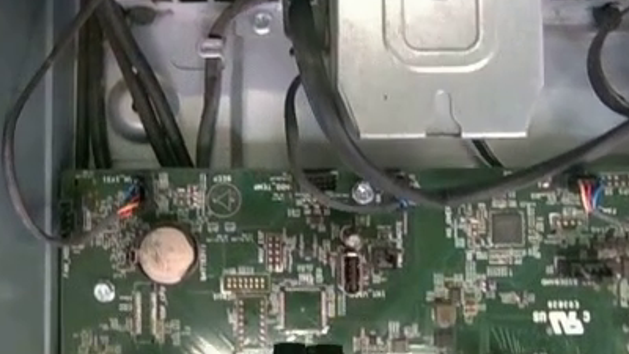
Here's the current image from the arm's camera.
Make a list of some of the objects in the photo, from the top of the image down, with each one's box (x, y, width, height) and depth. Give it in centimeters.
silver screw: [252, 11, 20, 25], 24.1 cm
black cable: [85, 16, 27, 154], 24.4 cm
black cable: [283, 77, 118, 137], 22.5 cm
black cable: [470, 140, 35, 28], 22.9 cm
silver screw: [351, 179, 25, 27], 22.5 cm
silver screw: [93, 280, 23, 24], 22.5 cm

